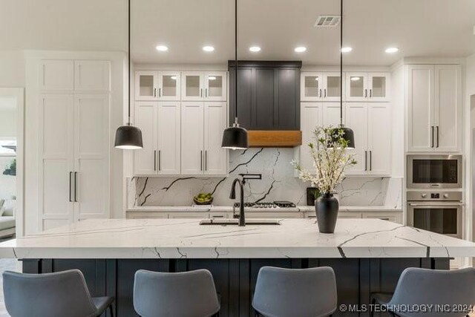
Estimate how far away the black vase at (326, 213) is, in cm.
230.7
